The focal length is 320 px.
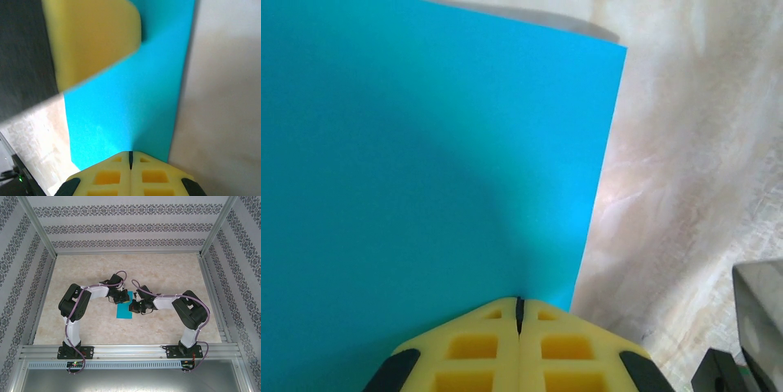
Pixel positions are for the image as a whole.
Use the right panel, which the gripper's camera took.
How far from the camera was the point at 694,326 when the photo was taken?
0.775 feet

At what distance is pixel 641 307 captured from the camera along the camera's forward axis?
0.16 m

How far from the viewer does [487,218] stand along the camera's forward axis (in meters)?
0.07

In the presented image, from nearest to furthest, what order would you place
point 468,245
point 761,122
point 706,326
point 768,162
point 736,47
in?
point 468,245
point 736,47
point 761,122
point 768,162
point 706,326

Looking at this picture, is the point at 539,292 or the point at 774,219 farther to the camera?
the point at 774,219

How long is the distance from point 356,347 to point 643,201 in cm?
10.1

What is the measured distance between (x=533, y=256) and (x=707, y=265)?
0.531ft

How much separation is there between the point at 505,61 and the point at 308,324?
6.1 cm

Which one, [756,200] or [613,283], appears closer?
[613,283]

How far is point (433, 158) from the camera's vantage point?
0.200ft

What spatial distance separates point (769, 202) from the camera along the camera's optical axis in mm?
236

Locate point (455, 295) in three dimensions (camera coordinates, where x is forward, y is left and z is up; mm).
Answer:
(77, 15, -23)

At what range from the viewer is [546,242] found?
0.296 feet

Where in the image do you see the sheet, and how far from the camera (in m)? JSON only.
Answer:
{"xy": [417, 163], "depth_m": 0.059}

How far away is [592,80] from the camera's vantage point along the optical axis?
0.259 ft

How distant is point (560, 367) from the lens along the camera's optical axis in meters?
0.06

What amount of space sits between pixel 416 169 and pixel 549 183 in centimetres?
3.6

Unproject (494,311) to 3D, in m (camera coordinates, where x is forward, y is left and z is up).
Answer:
(0.082, 0.006, -0.029)
